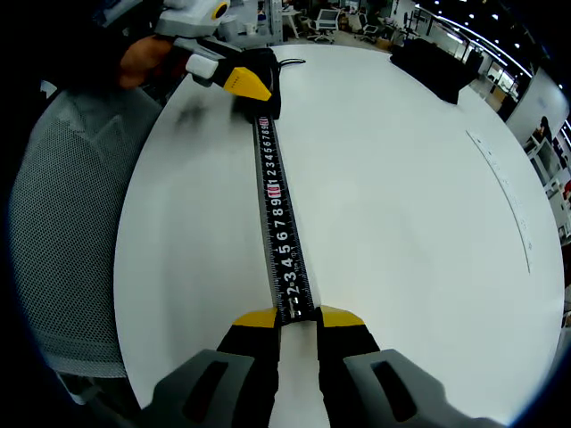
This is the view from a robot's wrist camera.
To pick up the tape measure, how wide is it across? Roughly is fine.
2cm
